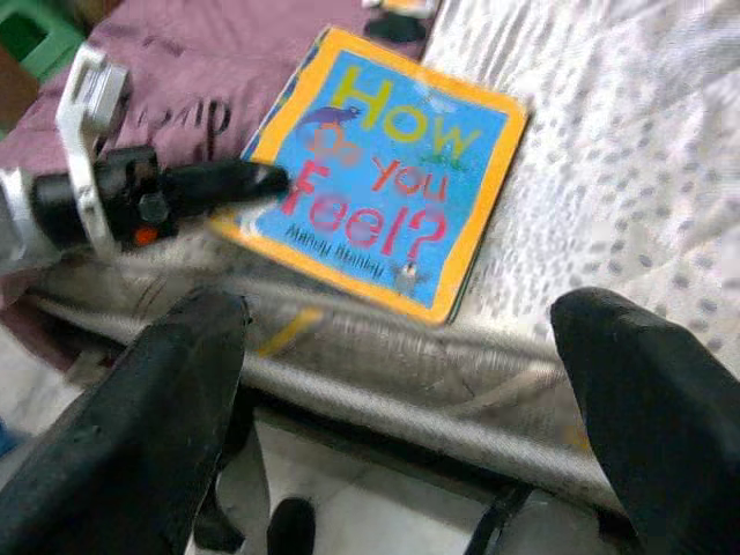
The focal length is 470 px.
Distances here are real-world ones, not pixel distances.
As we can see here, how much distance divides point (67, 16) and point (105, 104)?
1207mm

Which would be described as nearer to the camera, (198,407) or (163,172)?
(198,407)

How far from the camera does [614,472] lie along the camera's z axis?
0.082 meters

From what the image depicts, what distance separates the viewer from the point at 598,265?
0.270 m

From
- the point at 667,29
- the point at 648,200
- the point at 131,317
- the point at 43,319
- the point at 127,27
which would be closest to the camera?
the point at 648,200

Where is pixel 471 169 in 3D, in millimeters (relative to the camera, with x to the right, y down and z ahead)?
(69, -73, 325)

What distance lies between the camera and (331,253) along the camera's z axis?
0.301 m

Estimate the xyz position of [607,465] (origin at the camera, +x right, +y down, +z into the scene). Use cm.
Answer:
(4.2, 3.4, 8.4)

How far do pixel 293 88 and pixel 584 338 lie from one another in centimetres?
30.9

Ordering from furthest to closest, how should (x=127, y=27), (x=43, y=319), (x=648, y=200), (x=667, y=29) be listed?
(x=127, y=27)
(x=43, y=319)
(x=667, y=29)
(x=648, y=200)

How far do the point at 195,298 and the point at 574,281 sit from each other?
0.236 metres

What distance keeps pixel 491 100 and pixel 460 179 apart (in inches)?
3.07

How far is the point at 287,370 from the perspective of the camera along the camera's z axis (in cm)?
36.0

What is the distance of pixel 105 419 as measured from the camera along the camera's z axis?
0.189 feet

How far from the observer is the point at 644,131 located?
12.16 inches

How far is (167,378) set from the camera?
6.4 centimetres

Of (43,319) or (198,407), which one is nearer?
(198,407)

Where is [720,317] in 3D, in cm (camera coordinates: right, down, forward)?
(17.6, 2.1, 23.6)

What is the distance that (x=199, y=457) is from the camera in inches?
2.97

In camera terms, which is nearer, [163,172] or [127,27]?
[163,172]

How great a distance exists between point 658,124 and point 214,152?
0.315 metres

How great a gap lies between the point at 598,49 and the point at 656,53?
0.133 ft

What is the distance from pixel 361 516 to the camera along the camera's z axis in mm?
652
